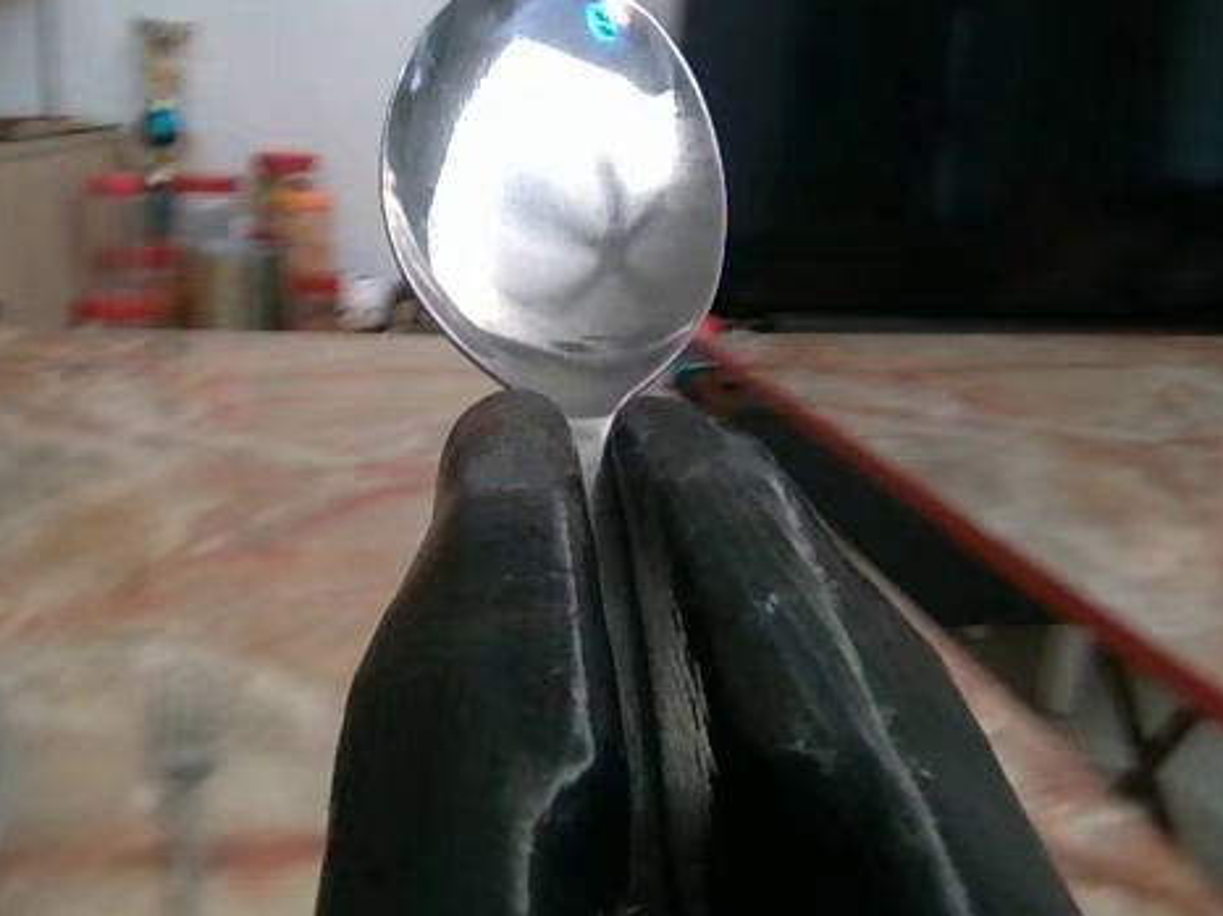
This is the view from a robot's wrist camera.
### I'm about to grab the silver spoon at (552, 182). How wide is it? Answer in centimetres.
4.7 cm

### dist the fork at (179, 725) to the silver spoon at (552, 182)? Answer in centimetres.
32.5 cm

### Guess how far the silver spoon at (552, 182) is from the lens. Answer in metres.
0.122 m

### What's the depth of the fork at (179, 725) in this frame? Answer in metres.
0.383 m

